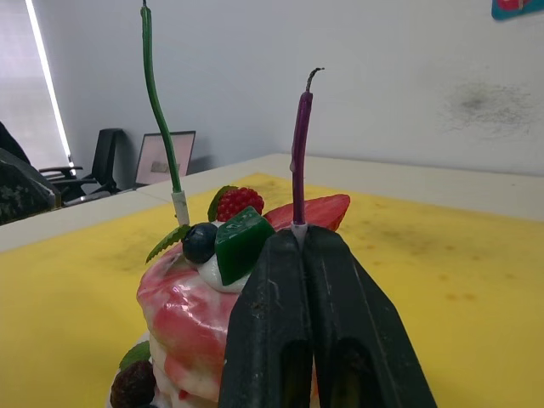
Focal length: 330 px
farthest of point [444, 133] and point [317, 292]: point [444, 133]
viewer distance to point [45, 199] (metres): 0.121
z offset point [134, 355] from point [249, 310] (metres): 0.090
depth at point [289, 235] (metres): 0.091
